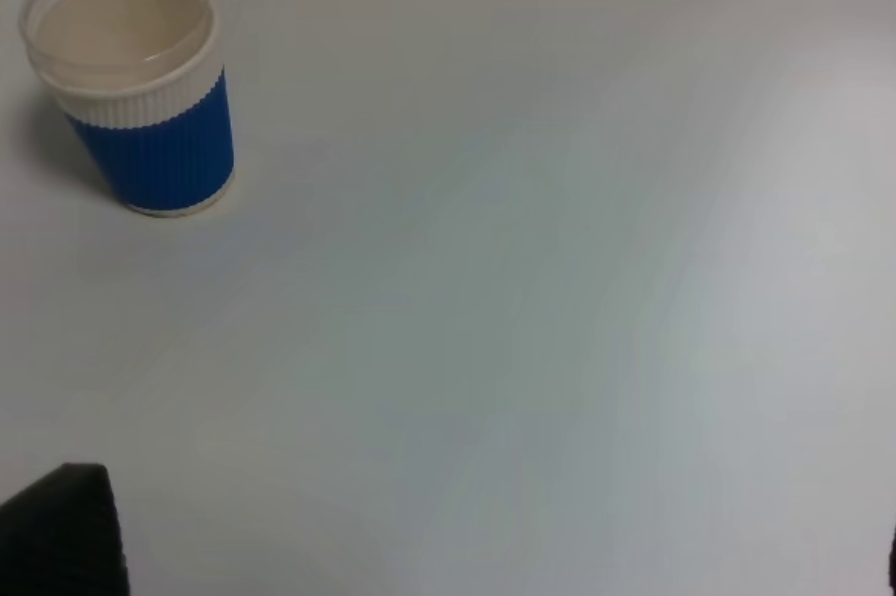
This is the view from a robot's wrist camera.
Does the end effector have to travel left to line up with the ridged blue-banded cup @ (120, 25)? Yes.
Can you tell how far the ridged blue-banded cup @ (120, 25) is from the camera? Approximately 0.384 metres.
